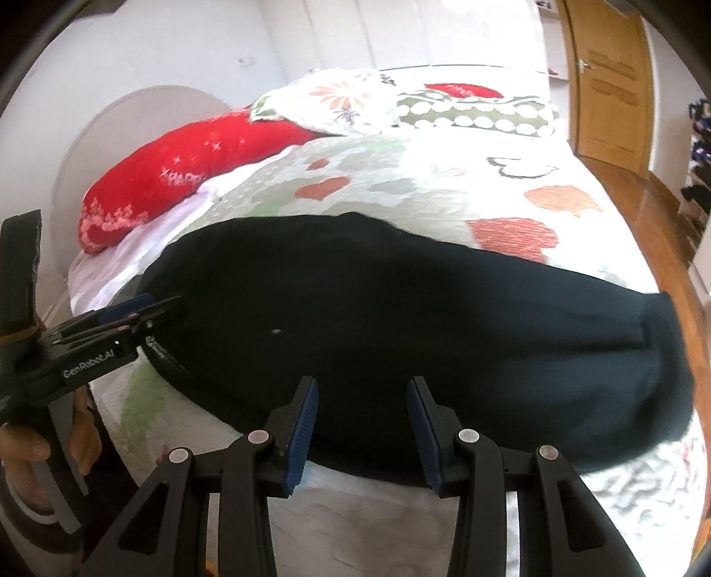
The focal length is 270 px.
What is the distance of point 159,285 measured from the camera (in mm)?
260

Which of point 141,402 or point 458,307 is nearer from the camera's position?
point 458,307

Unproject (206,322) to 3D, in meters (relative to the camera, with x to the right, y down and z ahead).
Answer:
(-0.133, 0.006, 0.216)

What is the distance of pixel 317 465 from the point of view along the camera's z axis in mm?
133

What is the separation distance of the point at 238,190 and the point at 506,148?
55.8cm

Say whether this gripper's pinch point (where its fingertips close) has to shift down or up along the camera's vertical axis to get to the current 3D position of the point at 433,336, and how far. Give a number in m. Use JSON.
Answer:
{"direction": "up", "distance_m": 0.023}

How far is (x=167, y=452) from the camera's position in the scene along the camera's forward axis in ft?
0.511

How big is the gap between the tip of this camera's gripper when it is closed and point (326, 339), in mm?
59

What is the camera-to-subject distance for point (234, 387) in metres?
0.174

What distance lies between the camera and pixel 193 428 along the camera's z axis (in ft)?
0.544

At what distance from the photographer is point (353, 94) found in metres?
0.597

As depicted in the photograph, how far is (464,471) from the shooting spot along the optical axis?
0.213ft

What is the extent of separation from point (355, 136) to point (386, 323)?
62.1 centimetres

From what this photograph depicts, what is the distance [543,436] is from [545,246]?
17.5cm

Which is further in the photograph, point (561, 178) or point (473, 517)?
point (561, 178)

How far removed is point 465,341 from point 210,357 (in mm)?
187

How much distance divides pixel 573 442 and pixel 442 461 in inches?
3.90

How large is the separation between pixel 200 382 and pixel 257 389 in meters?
0.058

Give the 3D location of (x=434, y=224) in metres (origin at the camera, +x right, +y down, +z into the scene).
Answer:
(0.078, -0.092, 0.261)

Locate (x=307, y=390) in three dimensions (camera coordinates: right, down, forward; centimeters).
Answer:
(-2.0, 3.0, 10.4)

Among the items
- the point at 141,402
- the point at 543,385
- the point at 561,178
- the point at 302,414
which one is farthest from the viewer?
the point at 561,178

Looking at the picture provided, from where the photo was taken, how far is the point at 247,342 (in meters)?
0.194

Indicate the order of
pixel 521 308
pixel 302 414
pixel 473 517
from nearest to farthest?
pixel 473 517
pixel 302 414
pixel 521 308

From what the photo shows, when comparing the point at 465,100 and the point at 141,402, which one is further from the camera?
the point at 465,100

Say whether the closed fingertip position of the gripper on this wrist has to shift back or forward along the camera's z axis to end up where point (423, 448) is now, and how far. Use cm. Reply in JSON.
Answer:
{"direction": "back", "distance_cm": 4.5}

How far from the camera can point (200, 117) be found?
124.9 cm

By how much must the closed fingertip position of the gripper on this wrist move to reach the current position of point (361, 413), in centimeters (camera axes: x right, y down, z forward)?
(0.1, 1.7, 1.3)
